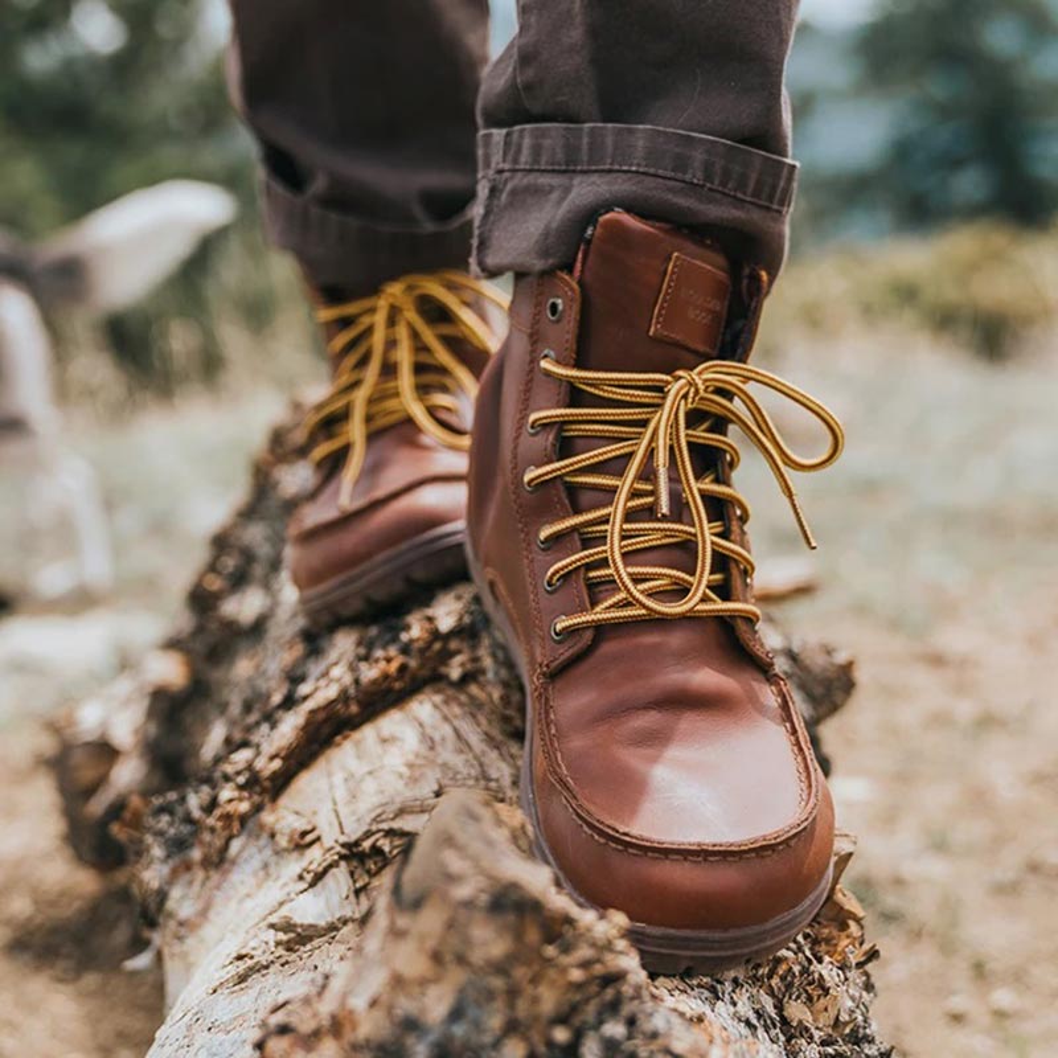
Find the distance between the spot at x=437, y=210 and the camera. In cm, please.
Looks like 97.6cm.
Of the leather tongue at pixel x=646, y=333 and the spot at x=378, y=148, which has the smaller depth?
the leather tongue at pixel x=646, y=333
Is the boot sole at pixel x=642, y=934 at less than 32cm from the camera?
no
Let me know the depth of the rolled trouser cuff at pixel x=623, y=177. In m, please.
Approximately 0.732m.
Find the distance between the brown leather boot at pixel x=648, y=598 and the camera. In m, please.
About 0.723m.
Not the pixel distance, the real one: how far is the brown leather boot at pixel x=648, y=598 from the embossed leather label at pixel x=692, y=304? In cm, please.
12.1cm or so.
